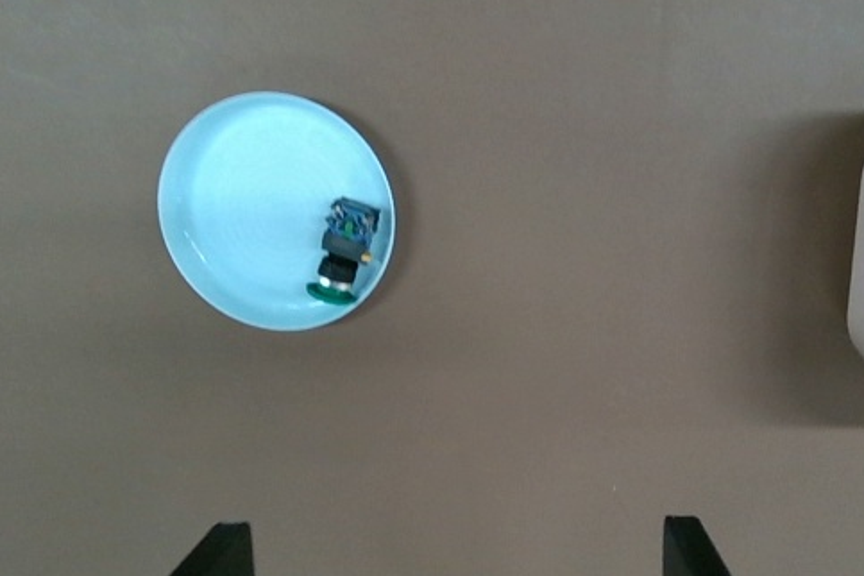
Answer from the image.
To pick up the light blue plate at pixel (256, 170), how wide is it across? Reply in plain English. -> From the image, the width of the light blue plate at pixel (256, 170) is estimated at 18.5 centimeters.
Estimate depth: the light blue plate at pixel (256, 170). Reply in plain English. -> Relative to the camera, the light blue plate at pixel (256, 170) sits at a depth of 54.1 centimeters.
